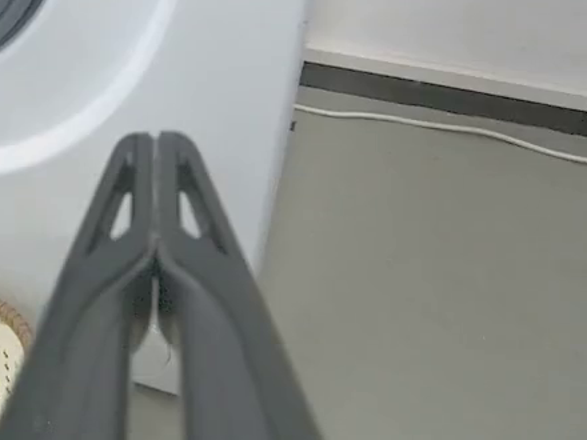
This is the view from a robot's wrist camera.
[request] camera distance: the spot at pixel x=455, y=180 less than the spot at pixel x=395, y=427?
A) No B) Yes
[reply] A) No
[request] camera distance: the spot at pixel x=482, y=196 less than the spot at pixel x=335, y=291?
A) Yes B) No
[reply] B) No
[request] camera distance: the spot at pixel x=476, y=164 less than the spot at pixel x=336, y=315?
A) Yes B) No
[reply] B) No
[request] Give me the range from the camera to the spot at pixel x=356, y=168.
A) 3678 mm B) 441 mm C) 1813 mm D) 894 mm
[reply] D) 894 mm
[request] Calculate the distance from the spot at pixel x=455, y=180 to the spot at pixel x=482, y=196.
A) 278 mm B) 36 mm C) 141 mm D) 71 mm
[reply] B) 36 mm
